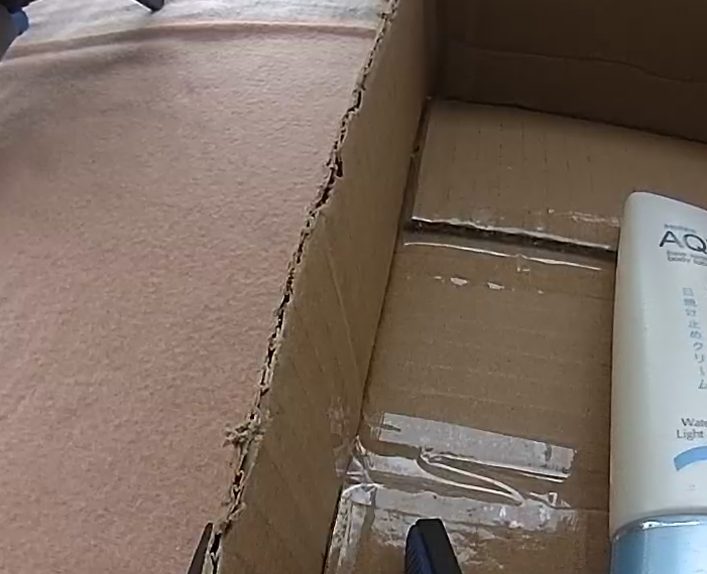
Find the depth of the point at <562, 266>. [cm] Tell me briefly. Estimated at 17.8 centimetres.
Tell me: the point at <550, 245> or the point at <538, 550>, which is nearer the camera? Answer in a sentence. The point at <538, 550> is closest.
How much distance lies between the point at <550, 245> and the point at <313, 322>, point to point (cm)? Tell me briefly. Around 10.5 centimetres, point to point.
Please identify which of the point at <533, 246> and the point at <313, 322> is nearest the camera. Answer in a sentence. The point at <313, 322> is in front.
the depth at the point at <135, 398> (cm)? Tell me briefly. Roughly 15.9 centimetres from the viewpoint.
How far off is the point at <695, 79> from whoever took this picture (cm)? Answer in a sentence. The depth is 20.9 centimetres.
